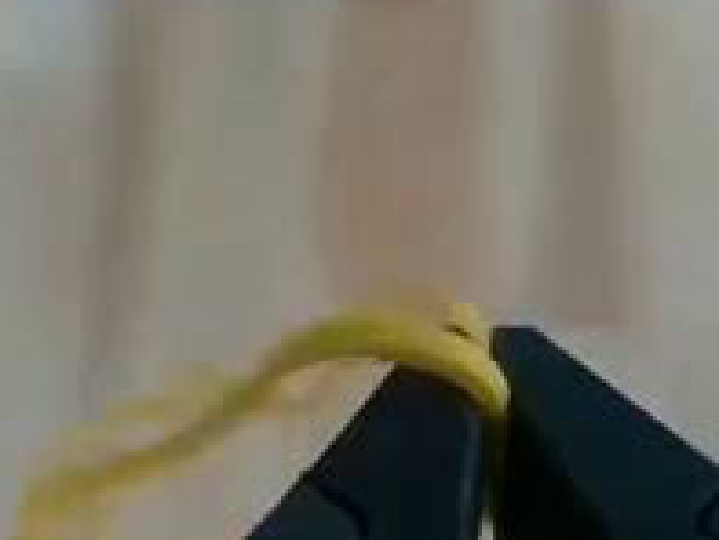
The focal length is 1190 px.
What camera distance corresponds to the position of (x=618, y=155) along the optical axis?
0.328m

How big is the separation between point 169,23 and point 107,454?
0.114m

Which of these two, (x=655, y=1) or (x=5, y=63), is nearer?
(x=5, y=63)

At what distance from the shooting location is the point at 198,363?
274 mm

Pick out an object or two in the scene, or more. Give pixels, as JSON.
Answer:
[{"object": "yellow band", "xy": [187, 439]}]

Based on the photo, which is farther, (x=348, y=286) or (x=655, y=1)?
(x=655, y=1)

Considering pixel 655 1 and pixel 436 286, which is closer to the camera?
pixel 436 286

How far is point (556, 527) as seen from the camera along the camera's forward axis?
79mm

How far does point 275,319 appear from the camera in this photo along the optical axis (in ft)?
0.929

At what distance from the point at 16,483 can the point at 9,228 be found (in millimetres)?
59

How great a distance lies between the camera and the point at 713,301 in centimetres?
31.7

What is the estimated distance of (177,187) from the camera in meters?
0.290

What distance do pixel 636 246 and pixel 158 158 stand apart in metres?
0.128

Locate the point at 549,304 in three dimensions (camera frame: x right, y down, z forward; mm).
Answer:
(49, 9, 304)

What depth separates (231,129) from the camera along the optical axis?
300mm

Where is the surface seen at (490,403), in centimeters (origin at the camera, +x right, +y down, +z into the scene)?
(1.0, 1.0, 9.1)

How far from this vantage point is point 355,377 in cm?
28.1
